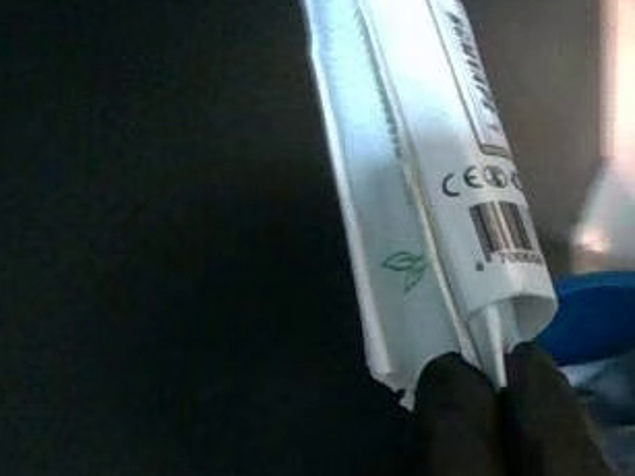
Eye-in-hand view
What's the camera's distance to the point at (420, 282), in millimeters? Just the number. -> 116
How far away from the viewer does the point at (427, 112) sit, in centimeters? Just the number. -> 12.6
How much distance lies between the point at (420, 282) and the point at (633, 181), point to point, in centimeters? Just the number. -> 89.7
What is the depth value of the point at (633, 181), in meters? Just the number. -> 0.940
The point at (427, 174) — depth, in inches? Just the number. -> 4.8
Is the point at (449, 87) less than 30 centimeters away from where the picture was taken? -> yes
